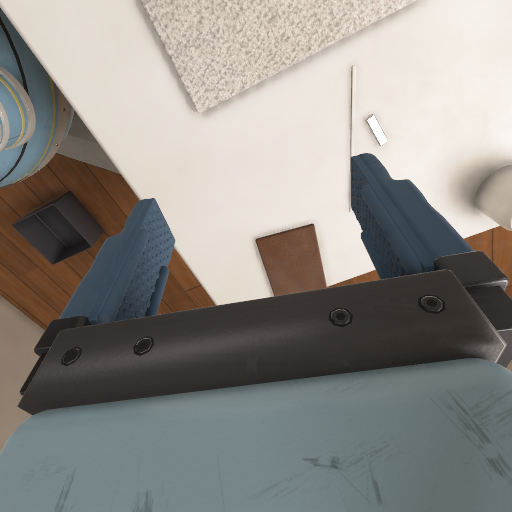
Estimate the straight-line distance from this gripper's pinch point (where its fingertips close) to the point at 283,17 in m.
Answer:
0.340

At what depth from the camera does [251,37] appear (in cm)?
37.3

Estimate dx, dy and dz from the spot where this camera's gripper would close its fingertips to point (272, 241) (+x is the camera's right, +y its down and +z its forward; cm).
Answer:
(3.1, 0.1, 39.3)

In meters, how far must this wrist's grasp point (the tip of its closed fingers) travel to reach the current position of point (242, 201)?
0.362

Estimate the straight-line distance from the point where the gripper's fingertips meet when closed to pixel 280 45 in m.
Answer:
0.332

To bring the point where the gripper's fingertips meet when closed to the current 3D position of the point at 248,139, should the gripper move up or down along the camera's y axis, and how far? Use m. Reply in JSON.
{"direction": "up", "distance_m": 0.149}

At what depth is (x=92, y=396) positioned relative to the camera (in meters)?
0.060

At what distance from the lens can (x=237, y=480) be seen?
43 millimetres

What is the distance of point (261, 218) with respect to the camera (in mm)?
526

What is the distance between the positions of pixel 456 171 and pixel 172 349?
0.573m

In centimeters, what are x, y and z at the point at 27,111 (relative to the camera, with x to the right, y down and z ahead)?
(-40.3, -25.5, 52.8)

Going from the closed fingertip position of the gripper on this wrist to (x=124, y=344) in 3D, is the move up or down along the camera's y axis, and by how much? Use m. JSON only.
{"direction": "down", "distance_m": 0.047}

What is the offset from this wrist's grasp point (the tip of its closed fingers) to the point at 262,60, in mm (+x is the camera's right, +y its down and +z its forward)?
(9, -226, 236)

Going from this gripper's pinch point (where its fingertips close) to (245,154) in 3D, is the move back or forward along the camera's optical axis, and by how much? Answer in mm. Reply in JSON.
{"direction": "forward", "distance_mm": 312}

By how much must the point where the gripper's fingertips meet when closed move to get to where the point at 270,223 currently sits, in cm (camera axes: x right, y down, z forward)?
(2.6, -3.1, 38.1)

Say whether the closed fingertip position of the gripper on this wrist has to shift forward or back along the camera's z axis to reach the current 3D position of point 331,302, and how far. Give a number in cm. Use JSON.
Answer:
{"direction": "back", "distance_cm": 8.7}

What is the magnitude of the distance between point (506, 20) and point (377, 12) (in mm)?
173

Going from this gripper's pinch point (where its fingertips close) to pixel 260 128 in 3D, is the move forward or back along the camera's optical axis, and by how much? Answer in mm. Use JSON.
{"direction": "forward", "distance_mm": 292}

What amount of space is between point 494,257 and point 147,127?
70.54 inches

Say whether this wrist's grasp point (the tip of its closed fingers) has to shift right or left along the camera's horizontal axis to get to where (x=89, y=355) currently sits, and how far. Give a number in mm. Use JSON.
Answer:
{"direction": "left", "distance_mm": 37}
